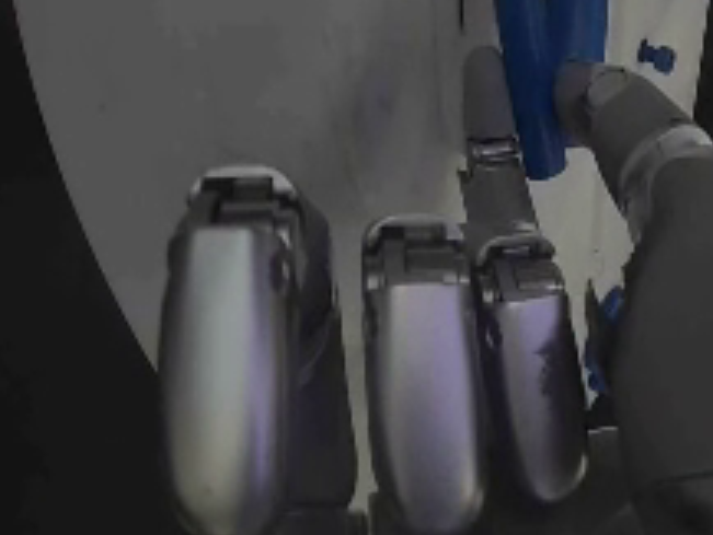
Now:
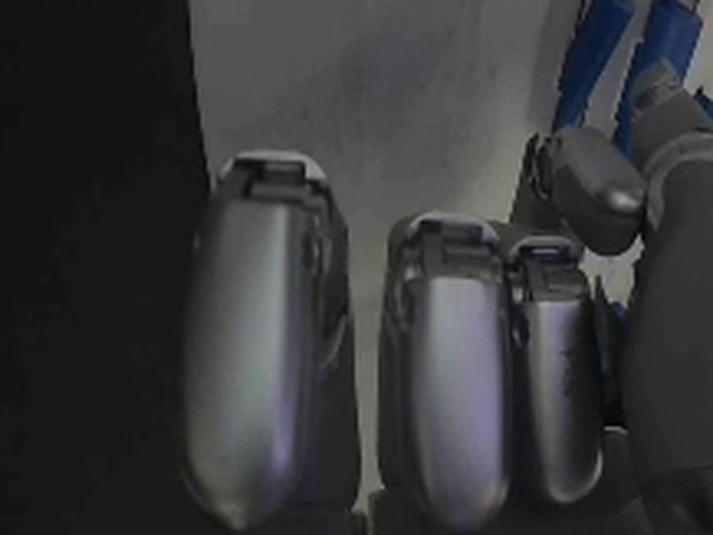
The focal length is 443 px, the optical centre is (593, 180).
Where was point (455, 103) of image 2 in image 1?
[357, 148]
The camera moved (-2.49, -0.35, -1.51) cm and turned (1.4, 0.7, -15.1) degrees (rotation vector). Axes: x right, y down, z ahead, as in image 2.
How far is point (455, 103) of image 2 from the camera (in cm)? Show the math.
Match in image 1: (357, 148)
Lens distortion: too large to triangulate
Depth by eye ≈ 14.1 cm
